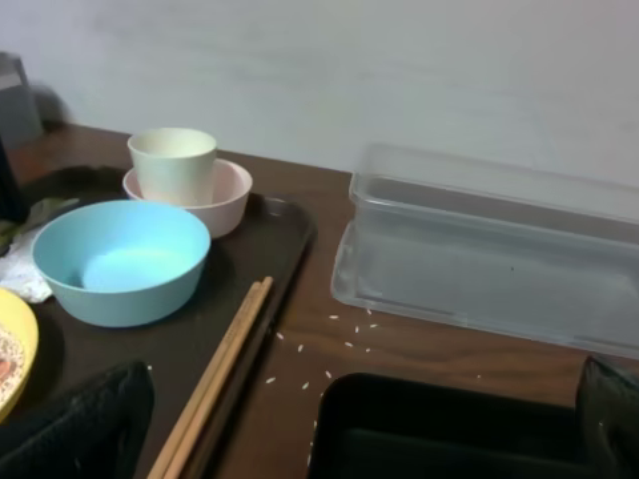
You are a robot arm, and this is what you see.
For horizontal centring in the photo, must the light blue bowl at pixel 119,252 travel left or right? Right.
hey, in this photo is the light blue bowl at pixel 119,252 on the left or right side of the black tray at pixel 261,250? Left.
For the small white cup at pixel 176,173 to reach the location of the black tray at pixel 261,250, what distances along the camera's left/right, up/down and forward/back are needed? Right: 2.5 inches, down: 2.7 inches, forward: 1.8 inches.
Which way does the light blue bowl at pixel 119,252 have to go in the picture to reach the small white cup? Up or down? Up.
